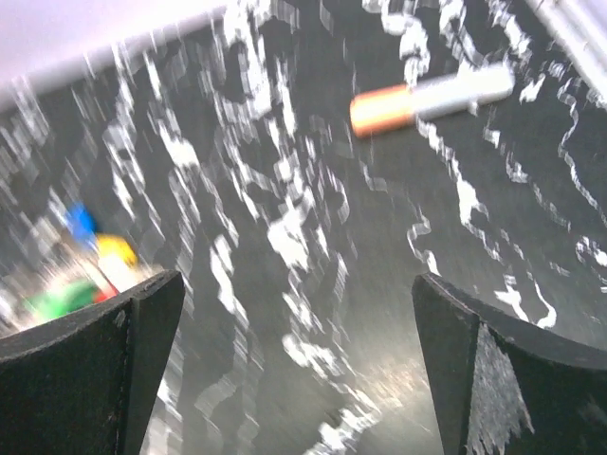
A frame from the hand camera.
**Give me the range from the camera to pixel (576, 55). A rough figure will do. Don't use digits.**
two hundred ninety-two millimetres

**Determine whether pixel (561, 147) or pixel (131, 420) is closer to the camera.**
pixel (131, 420)

**Does the gap between the lens and pixel (413, 115) exceed 490 millimetres? Yes or no?**
no

**Need depth of pixel (303, 372) from the camera. A rough figure will do. Don't use digits.**
two hundred fifty-seven millimetres

**For this image, determine the depth of pixel (159, 225). A rough figure will do. Don't use digits.**
three hundred forty-two millimetres

**Does pixel (446, 193) lie beyond 590 millimetres of the camera? Yes or no?**
no

